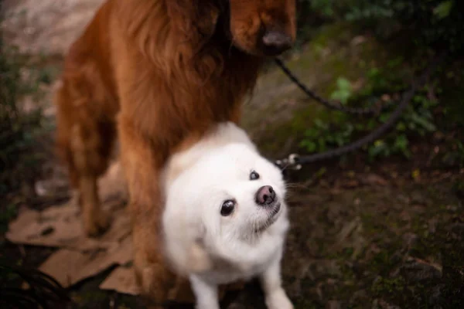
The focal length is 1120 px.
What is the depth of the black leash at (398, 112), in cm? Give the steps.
Edges: (274, 58), (440, 58)
Physical size: about 21.8 cm
Size in pixels = 440 - 274 = 166 px
Depth = focal length * physical size / size in pixels = 1120 * 21.8 / 166 = 147.1 cm
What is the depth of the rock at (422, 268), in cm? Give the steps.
Edges: (402, 265), (441, 276)
Physical size: about 4.6 cm
Size in pixels = sqrt((441 - 402)^2 + (276 - 265)^2) = 41 px
Depth = focal length * physical size / size in pixels = 1120 * 4.6 / 41 = 125.7 cm
